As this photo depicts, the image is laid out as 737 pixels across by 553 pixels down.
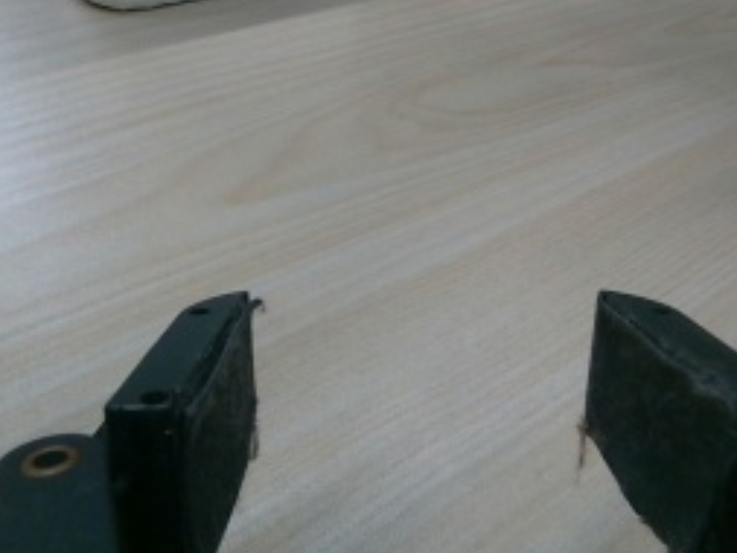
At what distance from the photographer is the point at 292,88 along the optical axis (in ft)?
0.774

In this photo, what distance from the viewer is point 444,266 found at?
18.0 centimetres

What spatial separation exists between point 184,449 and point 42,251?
12.2cm

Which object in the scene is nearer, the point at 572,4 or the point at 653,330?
the point at 653,330

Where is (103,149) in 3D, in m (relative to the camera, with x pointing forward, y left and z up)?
(0.200, 0.083, 0.040)

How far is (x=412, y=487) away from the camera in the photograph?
0.133 meters

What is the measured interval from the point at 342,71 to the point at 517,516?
0.593ft

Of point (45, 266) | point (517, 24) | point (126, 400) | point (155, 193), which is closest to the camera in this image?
point (126, 400)

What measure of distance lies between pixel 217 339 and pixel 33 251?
10.7 centimetres

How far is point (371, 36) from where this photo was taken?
272 mm

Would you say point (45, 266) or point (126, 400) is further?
point (45, 266)

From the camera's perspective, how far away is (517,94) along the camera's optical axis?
0.252 meters

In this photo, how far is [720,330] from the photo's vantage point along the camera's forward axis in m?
0.175

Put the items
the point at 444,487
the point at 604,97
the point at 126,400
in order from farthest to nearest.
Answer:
1. the point at 604,97
2. the point at 444,487
3. the point at 126,400

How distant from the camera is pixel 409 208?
0.643ft

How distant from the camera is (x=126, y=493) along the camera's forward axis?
0.225 ft

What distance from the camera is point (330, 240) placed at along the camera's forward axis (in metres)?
0.183

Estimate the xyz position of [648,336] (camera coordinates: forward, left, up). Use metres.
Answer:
(0.084, -0.038, -0.008)

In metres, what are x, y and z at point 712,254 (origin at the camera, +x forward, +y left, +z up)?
(0.197, -0.108, 0.007)

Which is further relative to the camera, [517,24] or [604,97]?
[517,24]

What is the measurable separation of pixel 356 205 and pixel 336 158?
0.024 m

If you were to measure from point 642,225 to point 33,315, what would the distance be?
178 mm
